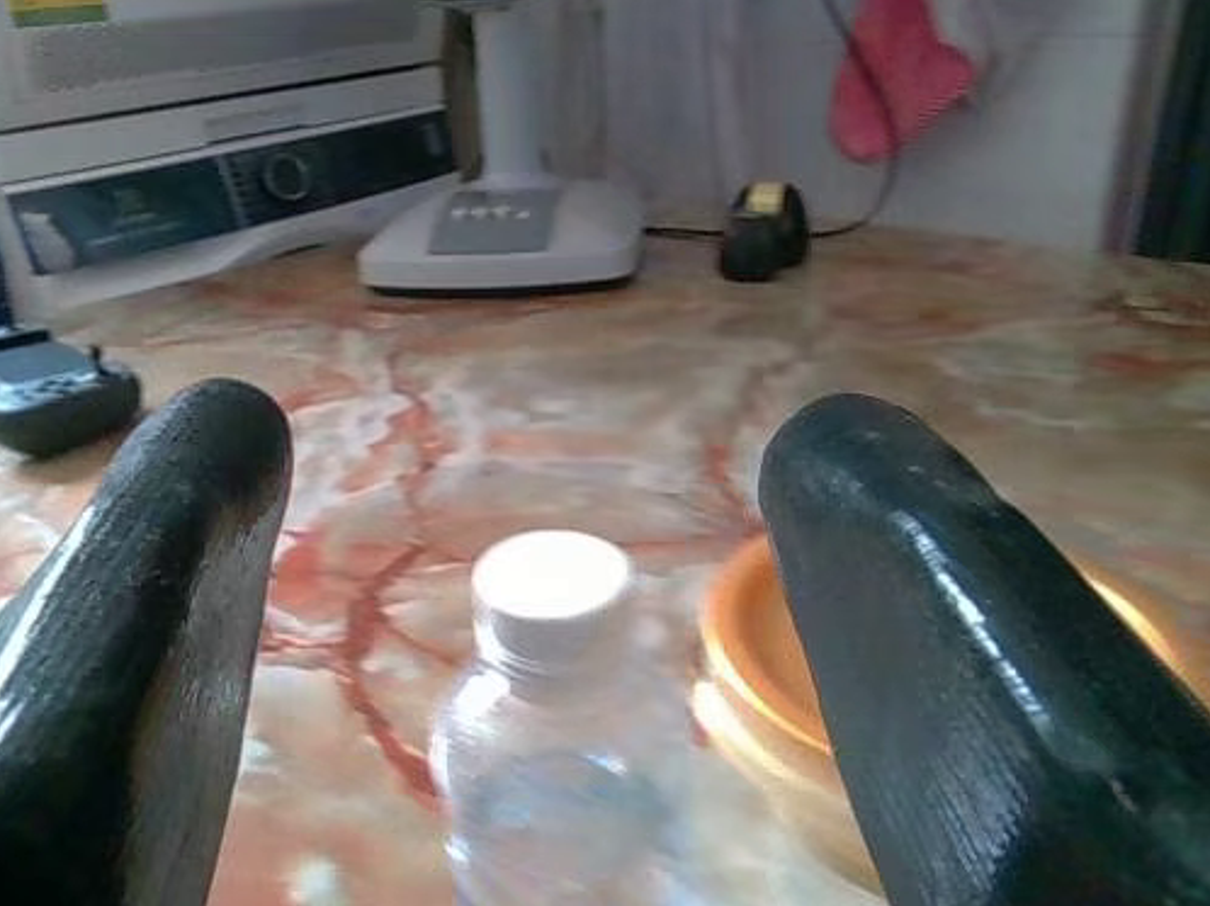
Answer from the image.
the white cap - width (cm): 2.5
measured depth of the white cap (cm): 17.4
